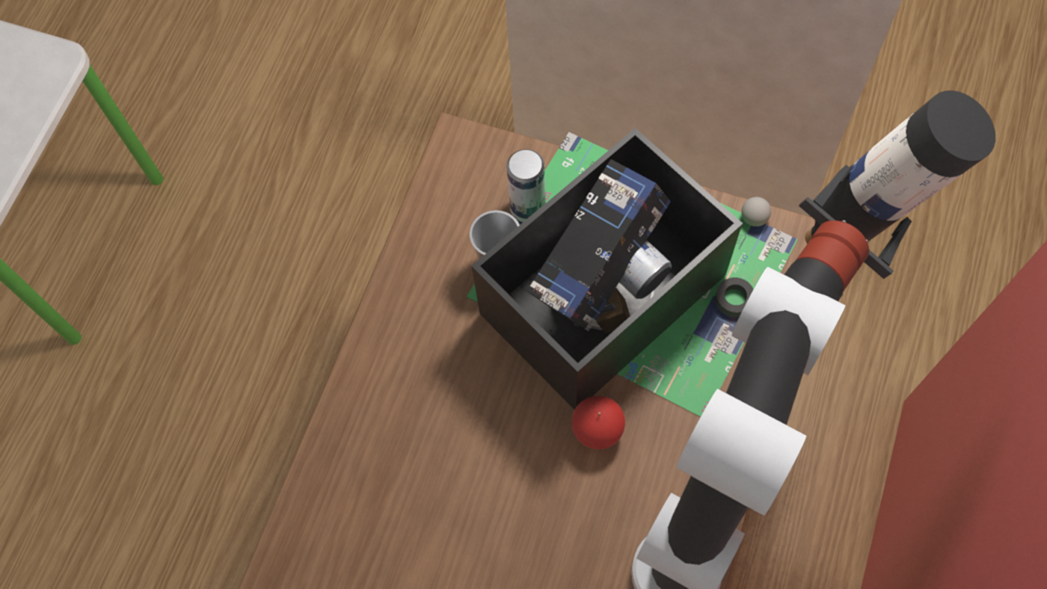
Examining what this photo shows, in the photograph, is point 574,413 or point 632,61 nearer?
point 574,413

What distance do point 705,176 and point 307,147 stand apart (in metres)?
0.847

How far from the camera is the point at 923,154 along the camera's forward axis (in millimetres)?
1310

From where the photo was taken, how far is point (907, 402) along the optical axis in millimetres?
2247

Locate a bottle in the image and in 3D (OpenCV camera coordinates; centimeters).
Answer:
[912, 164], at (43.5, -14.6, 132.9)

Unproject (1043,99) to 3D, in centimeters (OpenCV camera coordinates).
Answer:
(111.2, -41.8, 253.5)

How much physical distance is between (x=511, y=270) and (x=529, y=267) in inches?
2.14

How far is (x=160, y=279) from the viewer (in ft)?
7.973

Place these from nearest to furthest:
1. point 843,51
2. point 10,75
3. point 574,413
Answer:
point 574,413, point 843,51, point 10,75

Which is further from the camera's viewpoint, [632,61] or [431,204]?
[632,61]

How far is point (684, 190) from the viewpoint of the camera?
5.287 feet

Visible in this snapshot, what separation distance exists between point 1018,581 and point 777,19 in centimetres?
95.1

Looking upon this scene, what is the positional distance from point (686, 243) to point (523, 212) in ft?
0.797

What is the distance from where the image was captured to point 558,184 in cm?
177.9

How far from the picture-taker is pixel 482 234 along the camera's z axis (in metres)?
1.684

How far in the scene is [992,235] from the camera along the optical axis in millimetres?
2416

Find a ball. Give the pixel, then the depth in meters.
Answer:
[756, 211], 1.708 meters

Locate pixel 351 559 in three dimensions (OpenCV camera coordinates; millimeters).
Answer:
(-228, 352, 1574)

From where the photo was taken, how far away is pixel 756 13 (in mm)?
1876
